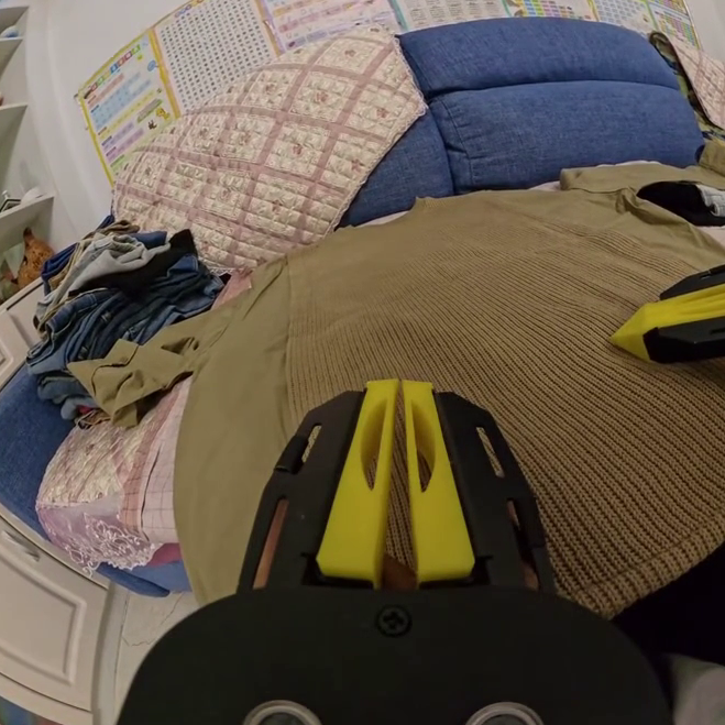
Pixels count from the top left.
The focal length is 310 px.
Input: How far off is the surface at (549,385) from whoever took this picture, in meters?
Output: 0.263 m
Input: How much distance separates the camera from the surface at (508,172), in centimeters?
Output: 90.5 cm
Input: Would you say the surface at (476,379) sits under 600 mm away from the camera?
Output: yep
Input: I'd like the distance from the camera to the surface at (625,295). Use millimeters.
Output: 319 mm
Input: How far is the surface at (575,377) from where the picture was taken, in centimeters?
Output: 25.5 cm
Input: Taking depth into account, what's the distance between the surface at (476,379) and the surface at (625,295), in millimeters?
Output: 260 mm
